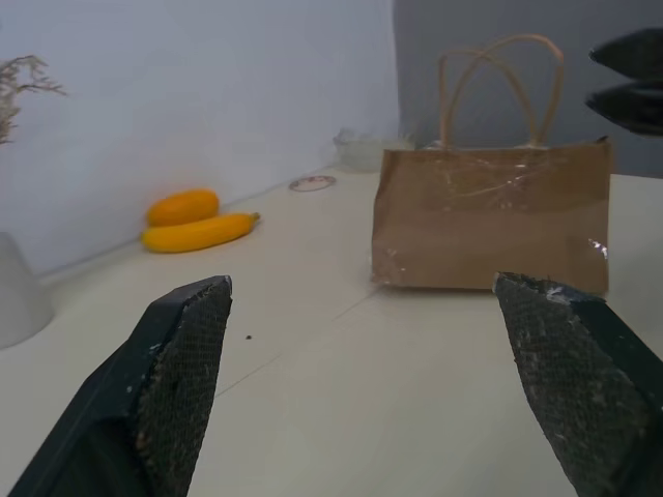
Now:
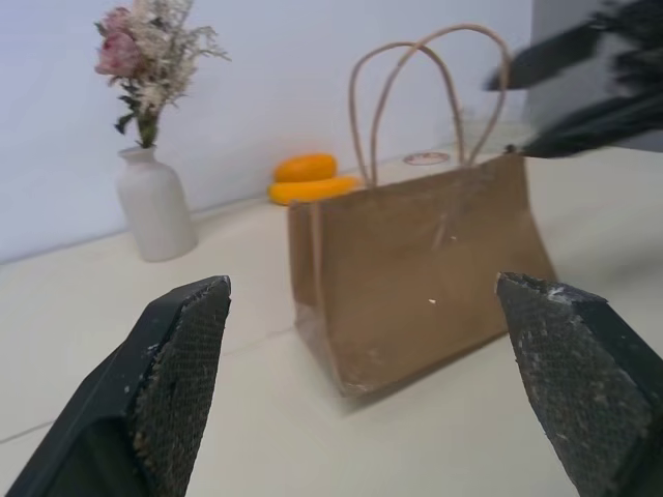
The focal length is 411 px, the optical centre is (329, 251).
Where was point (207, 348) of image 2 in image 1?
on the gripper
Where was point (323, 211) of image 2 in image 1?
moved
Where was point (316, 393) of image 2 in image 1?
hidden
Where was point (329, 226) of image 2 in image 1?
moved
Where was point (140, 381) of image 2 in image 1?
on the gripper
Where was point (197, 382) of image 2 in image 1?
on the gripper
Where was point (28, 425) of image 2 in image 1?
out of view
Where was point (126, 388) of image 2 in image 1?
on the gripper
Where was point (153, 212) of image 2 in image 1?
out of view
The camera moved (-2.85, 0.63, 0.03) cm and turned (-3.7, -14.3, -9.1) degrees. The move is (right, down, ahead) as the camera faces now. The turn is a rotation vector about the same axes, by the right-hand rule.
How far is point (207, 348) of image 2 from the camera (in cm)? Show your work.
In image 1: it moves with the camera, so can't triangulate
Depth by eye ≈ 8.6 cm
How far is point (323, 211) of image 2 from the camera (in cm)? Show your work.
In image 1: it moved, so can't triangulate
Depth by eye ≈ 25.8 cm
